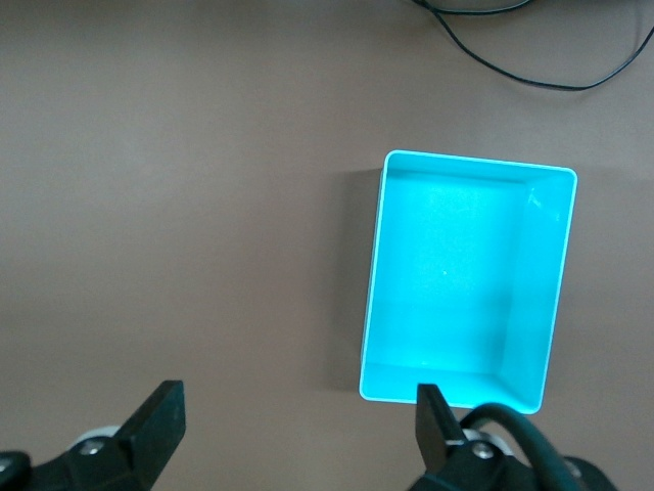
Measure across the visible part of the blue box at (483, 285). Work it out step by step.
Real size ≈ 25.0 cm
Edges: (371, 273), (558, 294)
Size in the image = √((558 - 371)² + (294 - 273)²) = 188 px
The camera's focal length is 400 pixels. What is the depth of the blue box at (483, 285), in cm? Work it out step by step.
Depth = focal length × real size / size in the image = 400 × 25.0 / 188 = 53.2 cm
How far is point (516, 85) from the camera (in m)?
0.57
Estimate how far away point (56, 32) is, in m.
0.56
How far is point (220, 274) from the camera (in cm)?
59.6
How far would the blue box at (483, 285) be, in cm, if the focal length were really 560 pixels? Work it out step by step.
Depth = focal length × real size / size in the image = 560 × 25.0 / 188 = 74.5 cm
